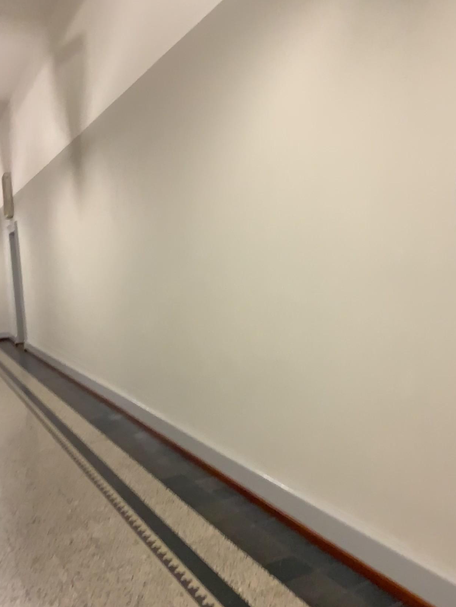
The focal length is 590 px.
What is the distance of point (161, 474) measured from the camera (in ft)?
14.0

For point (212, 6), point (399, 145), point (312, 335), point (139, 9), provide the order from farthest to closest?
point (139, 9) → point (212, 6) → point (312, 335) → point (399, 145)

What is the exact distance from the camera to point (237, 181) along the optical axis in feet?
11.5

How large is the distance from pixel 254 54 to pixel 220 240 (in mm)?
1100

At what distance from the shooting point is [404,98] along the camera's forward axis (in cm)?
227

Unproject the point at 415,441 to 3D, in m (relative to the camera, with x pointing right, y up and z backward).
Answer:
(0.75, -0.55, -2.35)

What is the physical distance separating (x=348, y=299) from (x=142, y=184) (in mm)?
2777

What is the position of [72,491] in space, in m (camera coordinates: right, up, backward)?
(-1.06, -1.28, -4.03)

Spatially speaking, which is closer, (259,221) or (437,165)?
(437,165)

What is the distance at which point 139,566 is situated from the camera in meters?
2.94

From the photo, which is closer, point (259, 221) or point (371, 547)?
point (371, 547)

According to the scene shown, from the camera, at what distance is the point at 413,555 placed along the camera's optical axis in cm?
238

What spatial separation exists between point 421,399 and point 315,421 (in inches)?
30.5

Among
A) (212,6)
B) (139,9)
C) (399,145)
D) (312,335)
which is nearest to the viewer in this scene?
(399,145)

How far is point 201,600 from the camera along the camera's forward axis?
8.54ft

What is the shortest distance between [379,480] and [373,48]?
1821 millimetres

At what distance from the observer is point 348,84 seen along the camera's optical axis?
2.56m

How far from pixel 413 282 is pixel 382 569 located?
4.13 feet

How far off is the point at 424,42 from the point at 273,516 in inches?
99.4

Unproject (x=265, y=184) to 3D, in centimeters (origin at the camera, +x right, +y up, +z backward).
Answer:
(20, 65, -324)

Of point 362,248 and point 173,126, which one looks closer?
point 362,248

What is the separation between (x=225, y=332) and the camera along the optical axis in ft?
12.3

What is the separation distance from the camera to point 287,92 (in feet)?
9.78
